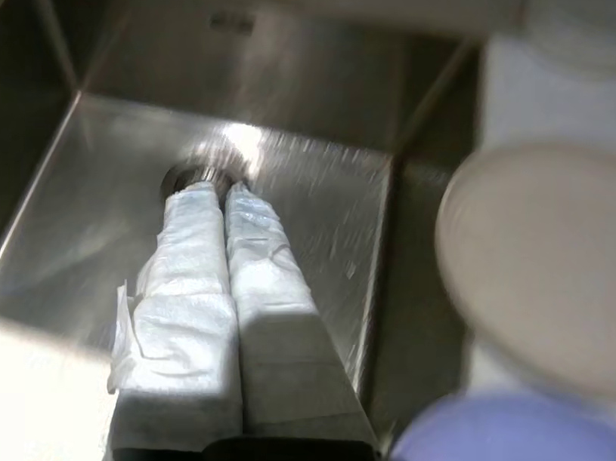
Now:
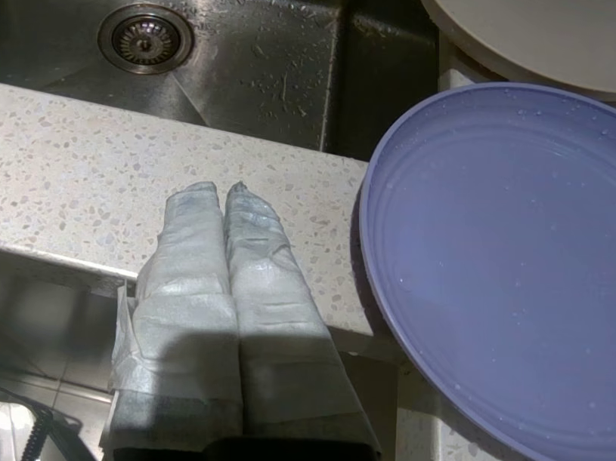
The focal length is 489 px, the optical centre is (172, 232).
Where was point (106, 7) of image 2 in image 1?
[169, 157]
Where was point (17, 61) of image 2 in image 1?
[90, 213]
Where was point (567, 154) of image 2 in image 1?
[576, 460]
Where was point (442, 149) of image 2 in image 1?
[453, 453]
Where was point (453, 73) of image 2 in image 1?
[474, 351]
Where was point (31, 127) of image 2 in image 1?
[104, 398]
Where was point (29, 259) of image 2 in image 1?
out of view
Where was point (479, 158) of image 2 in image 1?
out of view
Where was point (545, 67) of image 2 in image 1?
[559, 367]
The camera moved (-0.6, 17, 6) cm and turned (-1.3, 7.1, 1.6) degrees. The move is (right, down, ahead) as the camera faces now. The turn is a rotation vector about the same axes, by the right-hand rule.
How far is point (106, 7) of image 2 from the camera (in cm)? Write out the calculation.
Same point in image 1: (169, 157)
Lens distortion: small
With the camera's turn undone = (169, 157) rotated by (1.3, -7.1, -1.6) degrees = (106, 146)
Disparity in y = 146 - 7 = 139 px
Pixels from centre = 146 - 232 = -86 px
Depth = (focal length * move down - pixels from centre * move ahead) / disparity = (489 * 17 - (-86) * 6) / 139 = (8313 - (-516)) / 139 = 8829 / 139 = 63.5 cm
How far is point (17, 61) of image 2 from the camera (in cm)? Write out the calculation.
Same point in image 1: (90, 213)
Lens distortion: small
With the camera's turn undone = (90, 213) rotated by (1.3, -7.1, -1.6) degrees = (25, 204)
Disparity in y = 204 - 61 = 143 px
Pixels from centre = 204 - 232 = -28 px
Depth = (focal length * move down - pixels from centre * move ahead) / disparity = (489 * 17 - (-28) * 6) / 143 = (8313 - (-168)) / 143 = 8481 / 143 = 59.3 cm
